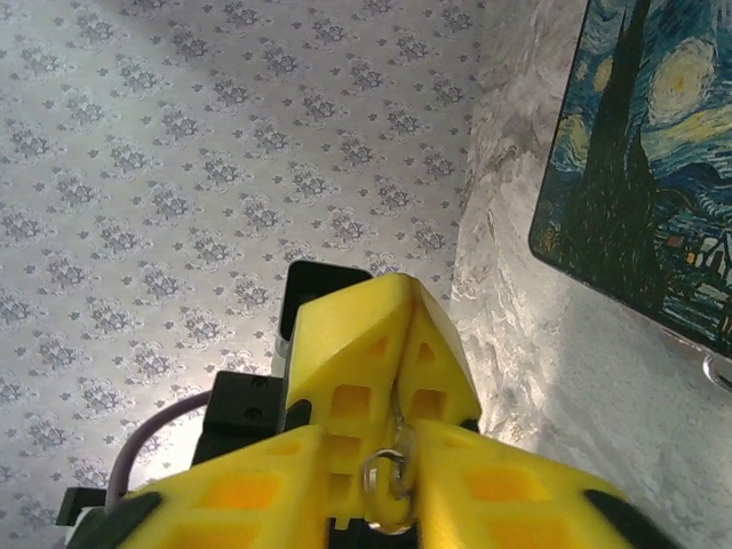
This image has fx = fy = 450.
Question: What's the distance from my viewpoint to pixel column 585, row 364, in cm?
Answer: 33.7 centimetres

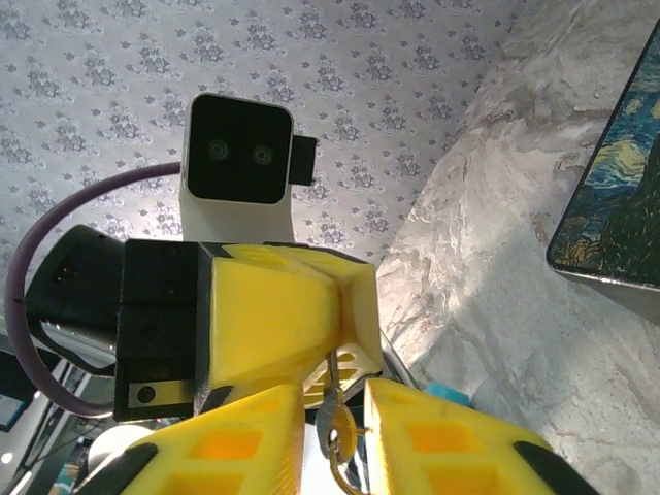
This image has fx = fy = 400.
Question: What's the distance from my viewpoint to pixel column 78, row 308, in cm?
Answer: 19.9 centimetres

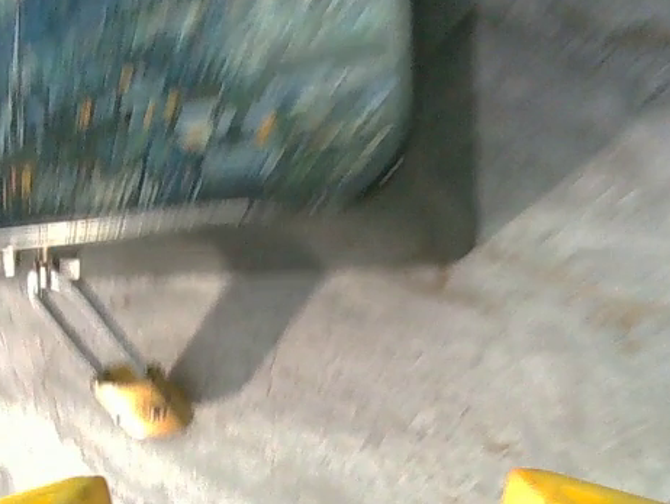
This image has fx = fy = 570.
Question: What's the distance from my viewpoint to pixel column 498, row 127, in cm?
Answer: 17.9 centimetres

